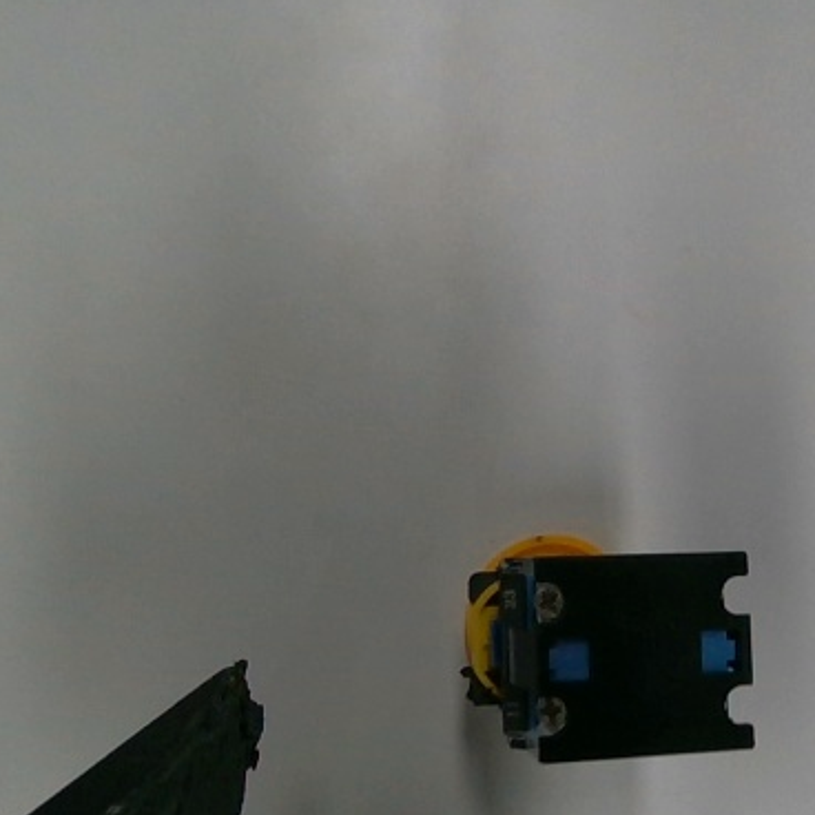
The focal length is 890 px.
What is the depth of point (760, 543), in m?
0.207
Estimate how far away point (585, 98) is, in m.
0.211
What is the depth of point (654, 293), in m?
0.209
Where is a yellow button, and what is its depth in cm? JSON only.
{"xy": [638, 654], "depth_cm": 12.3}
